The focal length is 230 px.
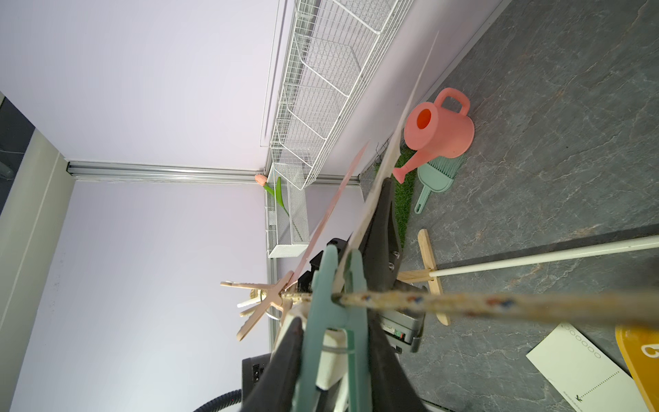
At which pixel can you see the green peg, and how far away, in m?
(323, 303), 0.087 m

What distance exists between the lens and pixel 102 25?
0.406 metres

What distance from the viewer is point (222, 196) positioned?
0.843 meters

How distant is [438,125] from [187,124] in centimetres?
63.2

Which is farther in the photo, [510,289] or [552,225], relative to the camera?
[510,289]

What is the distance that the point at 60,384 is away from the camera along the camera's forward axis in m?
0.538

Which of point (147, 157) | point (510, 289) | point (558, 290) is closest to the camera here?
point (558, 290)

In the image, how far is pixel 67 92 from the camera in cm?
50.6

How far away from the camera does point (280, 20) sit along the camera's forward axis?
439mm

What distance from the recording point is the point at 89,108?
1.794ft

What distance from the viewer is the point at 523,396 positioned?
41.8 centimetres

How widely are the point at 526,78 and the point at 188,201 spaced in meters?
0.951

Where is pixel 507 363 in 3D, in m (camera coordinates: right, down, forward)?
(0.337, 0.292, 0.442)

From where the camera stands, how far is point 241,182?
880mm

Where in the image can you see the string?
(498, 304)

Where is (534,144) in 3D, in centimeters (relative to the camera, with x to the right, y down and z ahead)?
(35.8, -9.1, 40.6)

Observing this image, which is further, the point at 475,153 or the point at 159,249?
the point at 159,249

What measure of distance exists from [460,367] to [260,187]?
0.801m

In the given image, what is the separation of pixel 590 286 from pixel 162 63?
2.757 feet
